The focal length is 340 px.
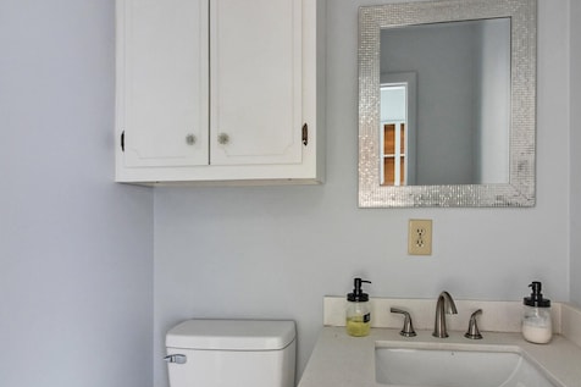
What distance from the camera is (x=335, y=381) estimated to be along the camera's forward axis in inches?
30.3

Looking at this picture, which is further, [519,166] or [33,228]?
[519,166]

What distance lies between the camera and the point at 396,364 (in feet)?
3.25

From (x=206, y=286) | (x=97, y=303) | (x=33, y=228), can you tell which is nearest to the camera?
(x=33, y=228)

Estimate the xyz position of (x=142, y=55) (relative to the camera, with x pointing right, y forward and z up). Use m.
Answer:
(-0.47, 1.17, 0.43)

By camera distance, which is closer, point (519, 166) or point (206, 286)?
point (519, 166)

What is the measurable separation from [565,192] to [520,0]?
686 millimetres

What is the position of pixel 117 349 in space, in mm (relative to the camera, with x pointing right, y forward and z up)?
(-580, 1164, -535)

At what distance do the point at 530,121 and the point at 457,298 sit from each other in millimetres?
672

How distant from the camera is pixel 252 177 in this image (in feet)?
3.56

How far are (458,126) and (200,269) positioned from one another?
1.12m

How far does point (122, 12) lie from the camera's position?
119cm

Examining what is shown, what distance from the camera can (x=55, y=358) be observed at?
922mm

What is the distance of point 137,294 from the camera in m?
1.29

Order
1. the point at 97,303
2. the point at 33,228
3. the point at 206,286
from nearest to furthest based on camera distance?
the point at 33,228, the point at 97,303, the point at 206,286

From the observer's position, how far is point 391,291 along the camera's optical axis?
118 centimetres

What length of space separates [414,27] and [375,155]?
1.60ft

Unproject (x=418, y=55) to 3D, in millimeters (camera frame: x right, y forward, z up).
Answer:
(471, 1226, 498)

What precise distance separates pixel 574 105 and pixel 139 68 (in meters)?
1.44

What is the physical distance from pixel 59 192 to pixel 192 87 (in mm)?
483

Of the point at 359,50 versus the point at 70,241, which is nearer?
the point at 70,241

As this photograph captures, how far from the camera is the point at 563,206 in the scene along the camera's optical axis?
42.6 inches

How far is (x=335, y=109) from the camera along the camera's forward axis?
1290 millimetres
